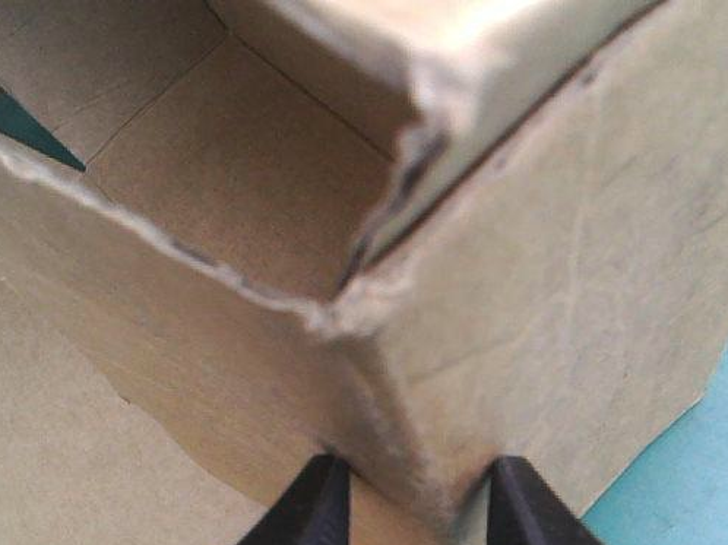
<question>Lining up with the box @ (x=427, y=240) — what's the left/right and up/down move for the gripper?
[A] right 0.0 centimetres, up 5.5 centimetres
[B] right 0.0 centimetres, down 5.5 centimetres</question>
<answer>A</answer>
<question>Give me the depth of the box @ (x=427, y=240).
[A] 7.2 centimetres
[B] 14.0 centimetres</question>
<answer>A</answer>
